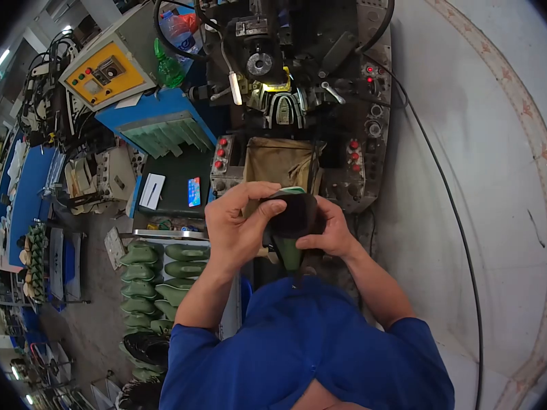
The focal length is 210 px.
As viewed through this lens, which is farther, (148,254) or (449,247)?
(148,254)

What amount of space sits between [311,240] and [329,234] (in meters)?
0.04

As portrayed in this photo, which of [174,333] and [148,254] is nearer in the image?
[174,333]

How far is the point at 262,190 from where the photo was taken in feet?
0.90

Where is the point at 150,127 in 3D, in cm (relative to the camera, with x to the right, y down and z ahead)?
(-62.1, -38.7, 87.3)

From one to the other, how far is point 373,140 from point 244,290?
1.12m

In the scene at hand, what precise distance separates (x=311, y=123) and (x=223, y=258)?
0.55 m

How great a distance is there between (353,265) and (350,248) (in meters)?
0.04

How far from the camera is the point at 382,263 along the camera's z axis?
1.29 meters

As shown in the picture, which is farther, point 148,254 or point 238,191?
point 148,254

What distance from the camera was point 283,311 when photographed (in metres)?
0.37

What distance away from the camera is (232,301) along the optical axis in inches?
42.45

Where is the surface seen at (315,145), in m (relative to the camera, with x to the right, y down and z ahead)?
(0.150, -0.214, 0.723)

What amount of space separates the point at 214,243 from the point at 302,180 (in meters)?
0.56

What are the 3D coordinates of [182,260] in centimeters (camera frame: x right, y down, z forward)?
(-41.8, 25.5, 88.0)

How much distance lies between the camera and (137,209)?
1.11 meters

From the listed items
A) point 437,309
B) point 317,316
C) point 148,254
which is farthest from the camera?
point 148,254

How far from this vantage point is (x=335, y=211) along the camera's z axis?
36.8 cm

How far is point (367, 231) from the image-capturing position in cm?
154.5

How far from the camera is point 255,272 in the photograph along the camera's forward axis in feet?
4.72

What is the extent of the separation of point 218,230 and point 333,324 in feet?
0.81

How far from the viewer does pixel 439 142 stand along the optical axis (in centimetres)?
65.7

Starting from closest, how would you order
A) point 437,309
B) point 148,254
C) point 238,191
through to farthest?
point 238,191
point 437,309
point 148,254
